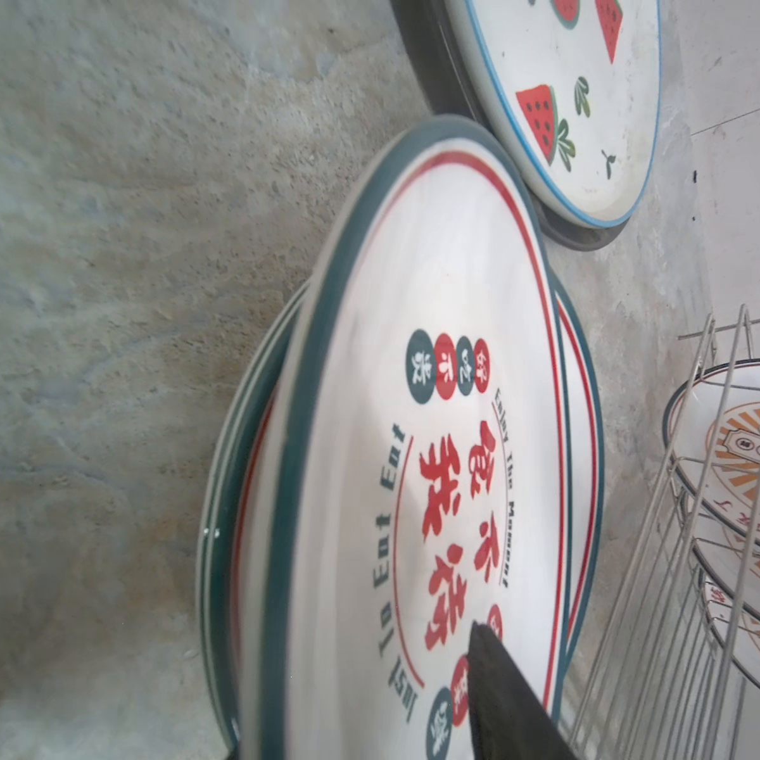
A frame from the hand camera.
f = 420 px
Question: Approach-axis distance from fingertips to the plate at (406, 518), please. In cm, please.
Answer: Estimated 2.5 centimeters.

